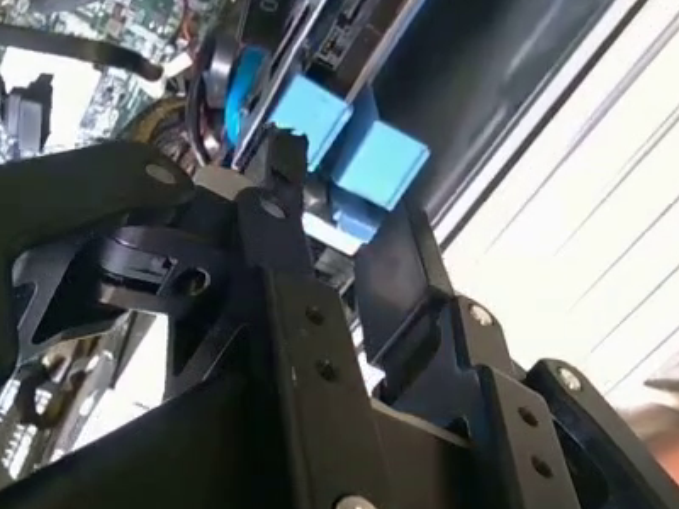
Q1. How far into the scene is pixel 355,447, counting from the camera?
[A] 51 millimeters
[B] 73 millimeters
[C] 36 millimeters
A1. B

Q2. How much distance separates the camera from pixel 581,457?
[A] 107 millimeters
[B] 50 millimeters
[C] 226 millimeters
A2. A

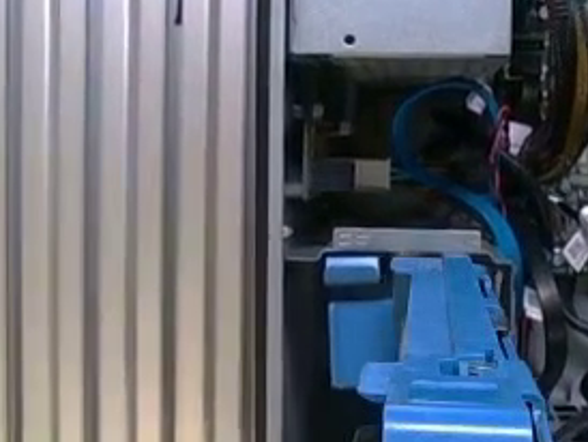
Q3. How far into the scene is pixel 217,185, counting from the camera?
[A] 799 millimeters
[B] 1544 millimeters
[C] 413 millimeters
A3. C

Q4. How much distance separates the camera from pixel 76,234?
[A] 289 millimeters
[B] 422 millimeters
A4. B

